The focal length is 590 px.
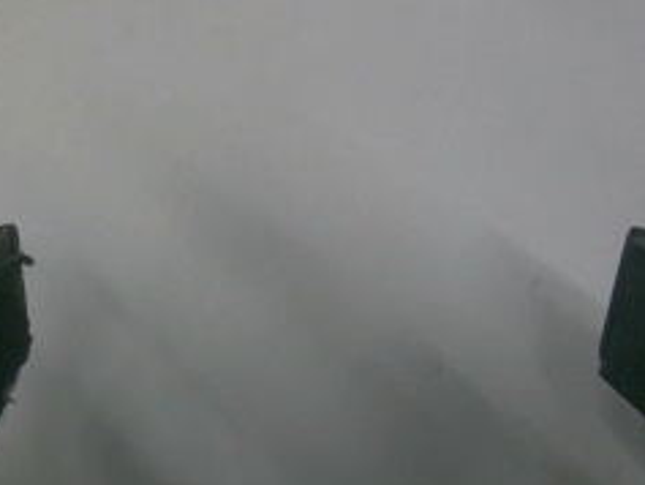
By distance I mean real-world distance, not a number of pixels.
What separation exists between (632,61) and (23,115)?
0.547 feet

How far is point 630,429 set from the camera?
0.402 feet

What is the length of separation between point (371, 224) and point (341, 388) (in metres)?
0.038

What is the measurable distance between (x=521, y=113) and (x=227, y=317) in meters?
0.095

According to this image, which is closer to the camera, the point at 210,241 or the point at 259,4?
the point at 210,241

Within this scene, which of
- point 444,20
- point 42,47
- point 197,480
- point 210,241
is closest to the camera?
point 197,480

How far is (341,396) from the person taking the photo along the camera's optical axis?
0.117m

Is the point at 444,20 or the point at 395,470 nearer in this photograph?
the point at 395,470

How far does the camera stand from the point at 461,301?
131 millimetres

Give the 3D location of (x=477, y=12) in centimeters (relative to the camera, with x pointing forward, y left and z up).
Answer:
(17.7, -4.5, 6.8)

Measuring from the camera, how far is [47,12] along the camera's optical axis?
156 mm

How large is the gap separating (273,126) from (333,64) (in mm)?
28

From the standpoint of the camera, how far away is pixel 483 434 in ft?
0.386

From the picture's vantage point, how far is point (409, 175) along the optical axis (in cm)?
14.5

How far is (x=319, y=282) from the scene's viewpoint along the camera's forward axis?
0.420ft

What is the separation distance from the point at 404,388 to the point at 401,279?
0.024 meters

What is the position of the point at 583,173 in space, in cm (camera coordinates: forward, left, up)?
(15.3, -6.3, 1.7)

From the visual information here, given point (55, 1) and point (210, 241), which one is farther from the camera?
point (55, 1)

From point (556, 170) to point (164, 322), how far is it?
0.101 m

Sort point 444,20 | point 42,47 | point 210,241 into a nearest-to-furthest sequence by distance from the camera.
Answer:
1. point 210,241
2. point 42,47
3. point 444,20

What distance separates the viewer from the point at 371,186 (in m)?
0.142

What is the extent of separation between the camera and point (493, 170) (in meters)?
0.149

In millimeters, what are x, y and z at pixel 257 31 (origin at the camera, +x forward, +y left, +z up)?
(162, 18, 59)
